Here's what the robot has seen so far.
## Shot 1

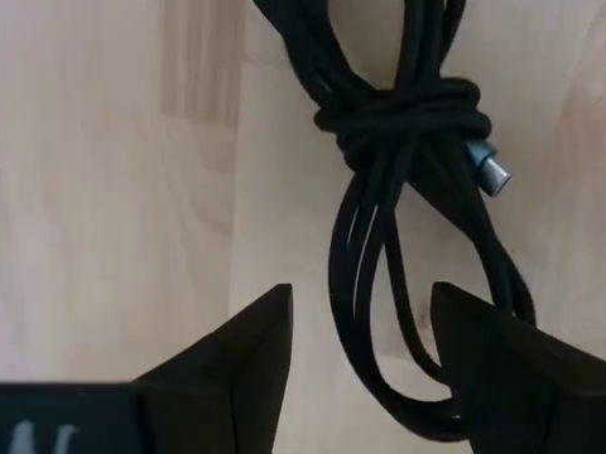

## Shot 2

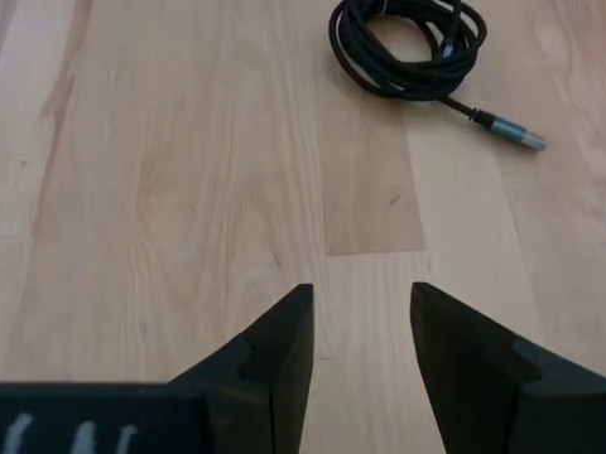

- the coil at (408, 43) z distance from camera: 24 centimeters
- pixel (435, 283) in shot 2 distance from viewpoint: 18 centimeters
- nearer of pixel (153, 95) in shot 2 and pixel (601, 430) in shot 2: Pixel (601, 430) in shot 2
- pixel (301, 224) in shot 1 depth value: 14 centimeters
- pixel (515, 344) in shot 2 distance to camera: 7 centimeters
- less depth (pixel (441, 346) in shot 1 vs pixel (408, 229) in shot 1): Pixel (441, 346) in shot 1
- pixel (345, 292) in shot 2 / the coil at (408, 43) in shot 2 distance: 16 centimeters
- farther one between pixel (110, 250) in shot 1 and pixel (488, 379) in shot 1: Pixel (110, 250) in shot 1
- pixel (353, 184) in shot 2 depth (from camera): 20 centimeters
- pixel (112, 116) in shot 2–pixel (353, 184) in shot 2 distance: 14 centimeters
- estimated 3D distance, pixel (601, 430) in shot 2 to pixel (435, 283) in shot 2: 14 centimeters
